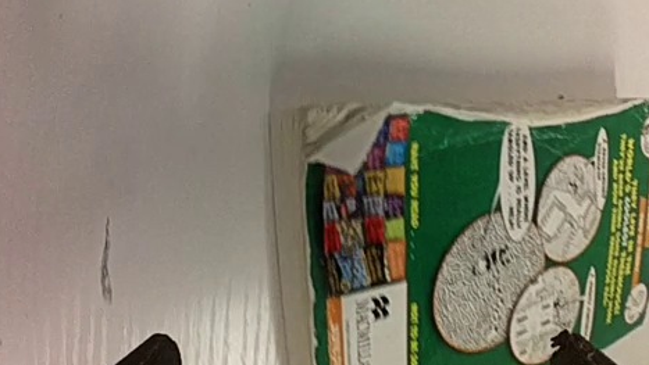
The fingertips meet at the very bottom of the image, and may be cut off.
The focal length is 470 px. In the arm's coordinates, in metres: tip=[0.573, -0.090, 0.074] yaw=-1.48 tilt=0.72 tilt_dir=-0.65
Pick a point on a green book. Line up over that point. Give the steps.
Green book: pixel (482, 268)
Going straight down, the gripper lands at: (297, 306)
Error right in the picture ~ 0.069 m
Error up in the picture ~ 0.003 m
Picture right, in the arm's axes = (cos(yaw), sin(yaw)) = (cos(-1.48), sin(-1.48)) = (0.091, -0.996)
Picture up, in the arm's axes = (-sin(yaw), cos(yaw)) = (0.996, 0.091)
Move = error right * picture right + error up * picture up = 0.069 * (0.091, -0.996) + 0.003 * (0.996, 0.091) = (0.009, -0.068) m
New position = tip + move = (0.573, -0.090) + (0.009, -0.068) = (0.582, -0.158) m
Distance to move = sqrt(0.009**2 + (-0.068)**2) = 0.069 m
Lined up already (within 0.02 m)? 0.069 >= 0.02, so no
